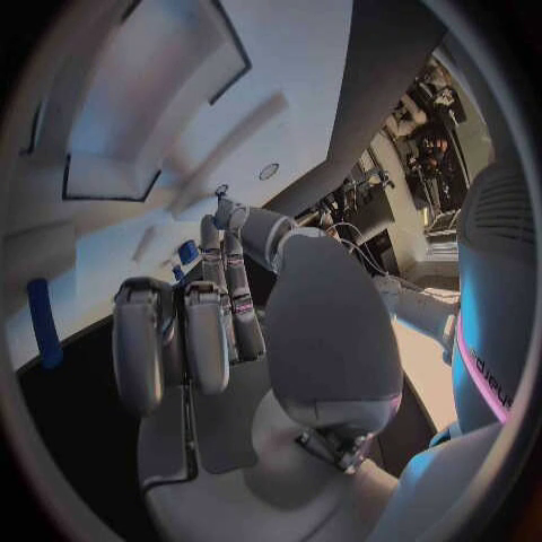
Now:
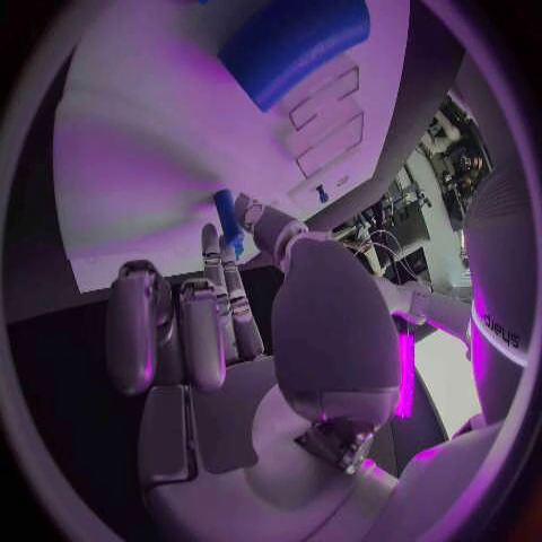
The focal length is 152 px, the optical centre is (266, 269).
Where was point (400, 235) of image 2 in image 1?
[363, 220]
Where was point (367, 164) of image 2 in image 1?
[314, 140]
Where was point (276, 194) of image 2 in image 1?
[142, 224]
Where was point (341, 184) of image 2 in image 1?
[271, 176]
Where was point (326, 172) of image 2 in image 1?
[222, 164]
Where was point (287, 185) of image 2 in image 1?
[151, 207]
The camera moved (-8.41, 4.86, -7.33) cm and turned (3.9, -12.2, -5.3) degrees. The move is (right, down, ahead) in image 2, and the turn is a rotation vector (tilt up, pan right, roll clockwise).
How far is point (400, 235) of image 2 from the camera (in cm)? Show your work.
In image 1: (363, 220)
Lens distortion: too large to triangulate
Estimated depth ≈ 111.9 cm
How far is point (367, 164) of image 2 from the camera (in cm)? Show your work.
In image 1: (314, 140)
Lens distortion: too large to triangulate
Estimated depth ≈ 20.6 cm
